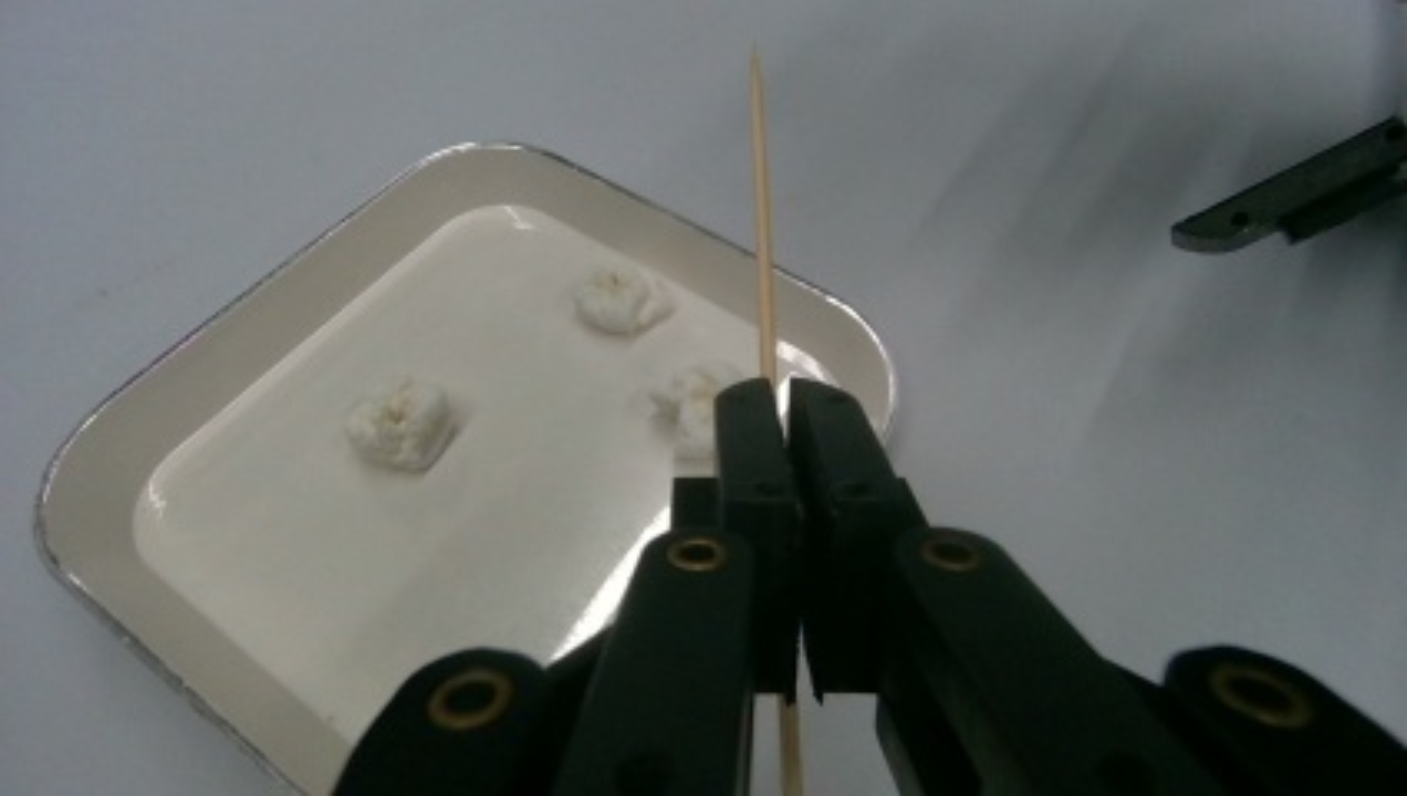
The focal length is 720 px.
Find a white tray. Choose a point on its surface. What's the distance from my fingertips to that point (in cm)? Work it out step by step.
Where the fingertips would meet: pixel (765, 446), depth ≈ 11.4 cm
White tray: pixel (287, 568), depth ≈ 16.0 cm
Forward = object depth - fingertip depth = 16.0 - 11.4 = 4.6 cm
Right of the fingertips ≈ -10.3 cm
Down from the fingertips ≈ 3.1 cm
Distance = √(forward² + right² + down²) = √(4.6² + (-10.3)² + 3.1²) = 11.7 cm
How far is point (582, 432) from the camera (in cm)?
18.0
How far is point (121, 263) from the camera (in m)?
0.206
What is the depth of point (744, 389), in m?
0.101
